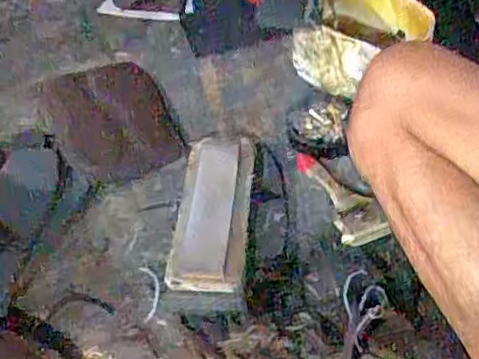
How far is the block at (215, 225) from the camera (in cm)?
75.7
